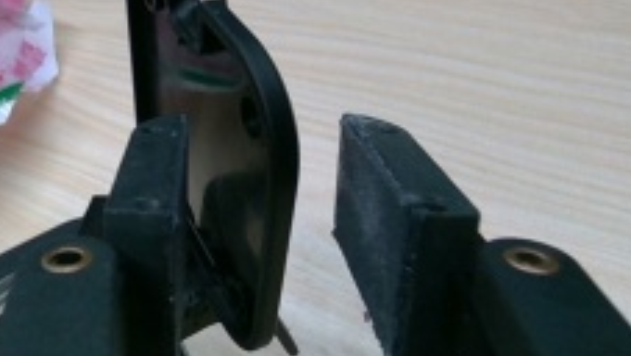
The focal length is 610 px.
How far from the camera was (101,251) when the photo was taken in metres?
0.068

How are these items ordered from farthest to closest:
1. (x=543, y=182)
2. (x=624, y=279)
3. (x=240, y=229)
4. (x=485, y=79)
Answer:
(x=485, y=79) > (x=543, y=182) > (x=624, y=279) > (x=240, y=229)

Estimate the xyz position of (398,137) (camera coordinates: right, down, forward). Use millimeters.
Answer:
(12, -6, 96)

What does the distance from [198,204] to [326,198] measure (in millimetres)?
137

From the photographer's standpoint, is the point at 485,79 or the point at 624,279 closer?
the point at 624,279

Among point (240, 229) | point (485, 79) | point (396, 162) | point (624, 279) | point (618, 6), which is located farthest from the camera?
point (618, 6)

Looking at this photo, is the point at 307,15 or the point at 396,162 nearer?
the point at 396,162

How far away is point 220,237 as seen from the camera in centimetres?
13.2

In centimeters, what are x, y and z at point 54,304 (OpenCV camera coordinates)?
(-2.6, 1.3, 5.9)

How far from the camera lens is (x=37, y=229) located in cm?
27.4

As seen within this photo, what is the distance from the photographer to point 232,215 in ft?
0.397

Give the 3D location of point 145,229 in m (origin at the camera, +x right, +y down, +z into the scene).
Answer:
(-0.020, 0.006, 0.070)

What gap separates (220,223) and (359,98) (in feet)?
0.641

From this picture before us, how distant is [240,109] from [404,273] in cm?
3.1

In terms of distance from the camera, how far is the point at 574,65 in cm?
31.6

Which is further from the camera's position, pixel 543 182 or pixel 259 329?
pixel 543 182

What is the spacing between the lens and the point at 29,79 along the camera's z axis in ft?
1.040

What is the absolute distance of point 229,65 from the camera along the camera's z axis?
8.5 cm

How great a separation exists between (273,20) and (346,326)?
0.658 ft

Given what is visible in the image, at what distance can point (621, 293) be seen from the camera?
0.782 ft

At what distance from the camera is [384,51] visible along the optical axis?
335mm

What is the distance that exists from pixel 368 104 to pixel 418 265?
237 mm

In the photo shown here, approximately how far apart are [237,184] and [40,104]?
284mm
